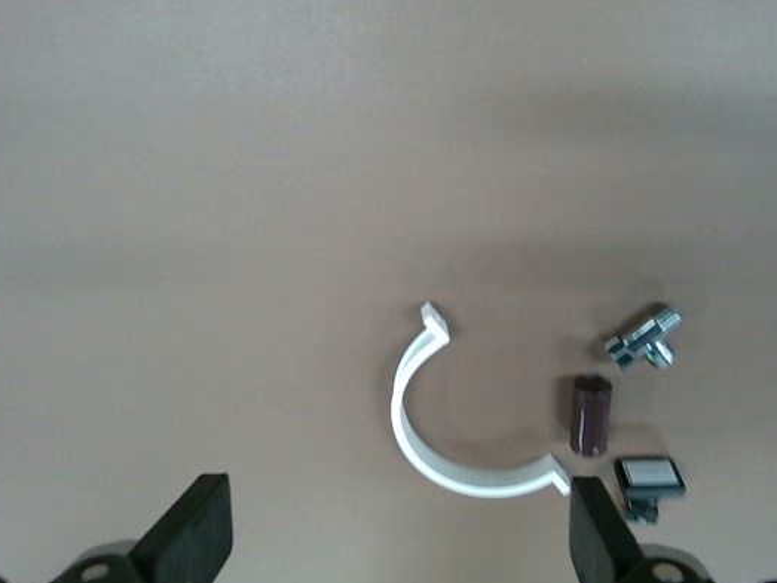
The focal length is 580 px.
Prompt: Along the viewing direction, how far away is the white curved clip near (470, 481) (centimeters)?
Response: It's 48.4 centimeters away.

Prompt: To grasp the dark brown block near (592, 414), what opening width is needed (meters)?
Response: Just about 0.029 meters.

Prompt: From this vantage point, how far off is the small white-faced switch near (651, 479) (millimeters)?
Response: Its depth is about 471 millimeters.

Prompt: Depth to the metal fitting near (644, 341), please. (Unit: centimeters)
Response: Depth: 43.3 centimeters.

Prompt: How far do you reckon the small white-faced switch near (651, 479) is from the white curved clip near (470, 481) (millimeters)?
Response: The distance is about 149 millimeters.

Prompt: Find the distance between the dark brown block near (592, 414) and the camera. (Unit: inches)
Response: I'd say 17.6 inches.

